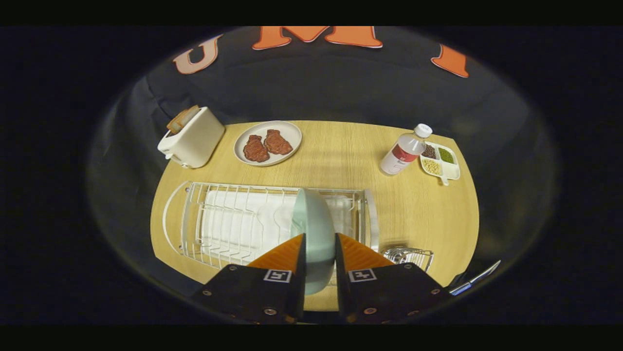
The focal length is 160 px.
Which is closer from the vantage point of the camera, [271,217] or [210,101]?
[271,217]

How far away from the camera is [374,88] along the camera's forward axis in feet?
1.123

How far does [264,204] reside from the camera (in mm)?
348

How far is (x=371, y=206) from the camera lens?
23.4cm

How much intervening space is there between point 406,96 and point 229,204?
584 mm

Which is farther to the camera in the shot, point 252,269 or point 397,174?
point 397,174

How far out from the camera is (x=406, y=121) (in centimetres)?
43.0

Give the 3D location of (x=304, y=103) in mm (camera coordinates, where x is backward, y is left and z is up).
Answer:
(-431, 35, 273)

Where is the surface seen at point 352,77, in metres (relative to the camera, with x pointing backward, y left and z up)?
(-0.321, -0.095, 0.309)

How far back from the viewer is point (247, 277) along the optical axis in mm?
65

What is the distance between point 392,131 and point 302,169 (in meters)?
0.307

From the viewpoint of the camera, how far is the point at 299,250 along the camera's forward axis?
109 millimetres

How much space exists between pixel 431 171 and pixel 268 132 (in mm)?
479

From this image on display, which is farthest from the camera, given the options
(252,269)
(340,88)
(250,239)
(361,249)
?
(340,88)

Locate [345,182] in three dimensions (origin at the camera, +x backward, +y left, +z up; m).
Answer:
(-0.375, -0.071, -0.002)

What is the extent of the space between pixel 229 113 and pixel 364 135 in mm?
485

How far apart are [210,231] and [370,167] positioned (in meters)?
0.446

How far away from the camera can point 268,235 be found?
31.9 cm

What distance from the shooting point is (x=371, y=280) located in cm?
6.3

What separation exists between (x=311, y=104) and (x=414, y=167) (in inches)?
14.43

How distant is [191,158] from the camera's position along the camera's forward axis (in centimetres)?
35.0

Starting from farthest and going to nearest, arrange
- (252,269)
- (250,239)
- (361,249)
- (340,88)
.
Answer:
(340,88) > (250,239) > (361,249) > (252,269)

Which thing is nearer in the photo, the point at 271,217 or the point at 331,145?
the point at 271,217
